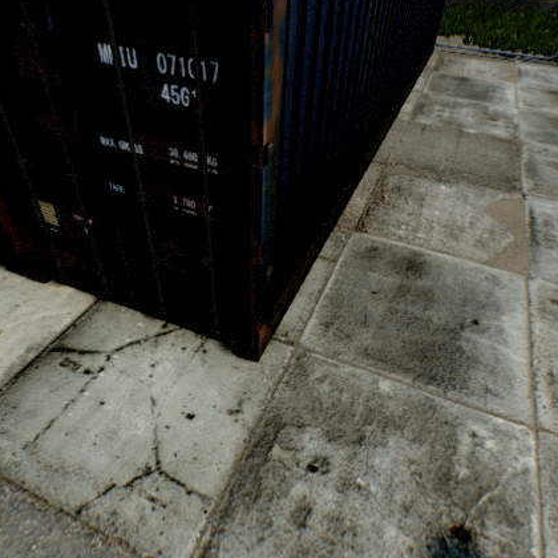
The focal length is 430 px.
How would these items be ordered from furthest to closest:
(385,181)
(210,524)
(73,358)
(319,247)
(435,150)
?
1. (435,150)
2. (385,181)
3. (319,247)
4. (73,358)
5. (210,524)

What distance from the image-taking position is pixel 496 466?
10.1 feet

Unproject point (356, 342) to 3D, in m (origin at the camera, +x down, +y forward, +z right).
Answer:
(0.57, 3.88, 0.70)

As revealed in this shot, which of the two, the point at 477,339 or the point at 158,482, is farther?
the point at 477,339

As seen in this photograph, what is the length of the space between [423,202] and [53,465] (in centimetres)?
510

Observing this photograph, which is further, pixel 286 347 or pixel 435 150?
pixel 435 150

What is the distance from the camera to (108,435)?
3110mm

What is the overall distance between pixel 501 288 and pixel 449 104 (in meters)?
5.94

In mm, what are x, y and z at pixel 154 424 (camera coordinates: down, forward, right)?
(1085, 3189, -930)

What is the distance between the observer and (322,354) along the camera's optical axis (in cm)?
376

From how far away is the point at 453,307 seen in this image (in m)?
4.28

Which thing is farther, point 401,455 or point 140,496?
point 401,455

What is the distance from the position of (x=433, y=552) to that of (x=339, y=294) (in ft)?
7.55

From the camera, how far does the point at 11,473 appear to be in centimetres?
287

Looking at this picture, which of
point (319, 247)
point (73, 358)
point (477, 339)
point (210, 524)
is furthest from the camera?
point (319, 247)

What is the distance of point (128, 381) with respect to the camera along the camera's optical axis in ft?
11.3

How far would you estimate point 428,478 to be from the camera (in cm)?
298

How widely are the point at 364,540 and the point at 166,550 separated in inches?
47.6

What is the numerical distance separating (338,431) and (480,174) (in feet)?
16.5

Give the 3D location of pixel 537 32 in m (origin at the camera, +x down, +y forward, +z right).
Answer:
(-7.77, 13.33, 8.13)

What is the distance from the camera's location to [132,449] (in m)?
3.04

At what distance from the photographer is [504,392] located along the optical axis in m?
3.55

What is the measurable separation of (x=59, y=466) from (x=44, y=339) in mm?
1249
